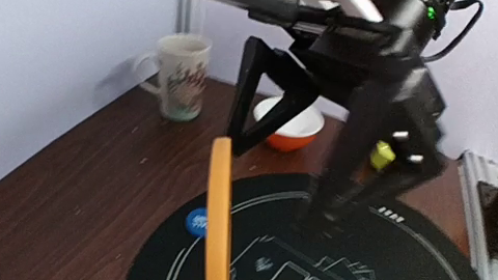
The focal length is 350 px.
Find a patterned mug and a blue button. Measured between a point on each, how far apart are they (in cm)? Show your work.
Patterned mug: at (180, 58), depth ≈ 56.3 cm
Blue button: at (195, 221), depth ≈ 44.2 cm
Offset across the image ≈ 23.8 cm
Depth offset = 56.3 − 44.2 = 12.1 cm
Straight-line distance = √(offset across the image² + depth offset²) = √(23.8² + 12.1²) = 26.7 cm
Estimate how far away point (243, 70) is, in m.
0.23
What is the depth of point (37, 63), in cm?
48.9
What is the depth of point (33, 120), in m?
0.51
